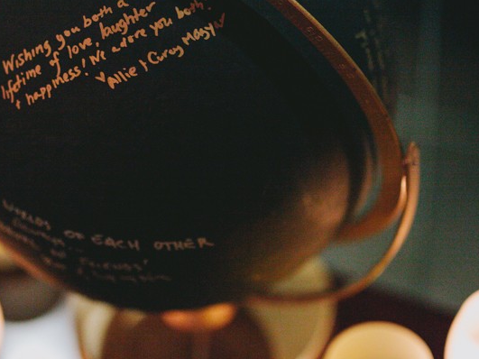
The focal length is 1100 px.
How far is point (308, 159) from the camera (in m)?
0.532
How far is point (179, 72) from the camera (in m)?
0.512
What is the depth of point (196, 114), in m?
0.513
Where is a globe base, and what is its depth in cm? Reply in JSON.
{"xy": [206, 345], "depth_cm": 72.9}
